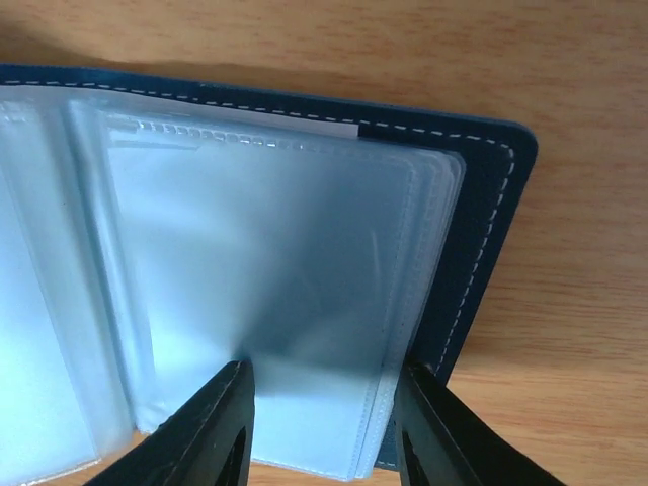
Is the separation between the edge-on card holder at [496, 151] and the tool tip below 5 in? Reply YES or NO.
YES
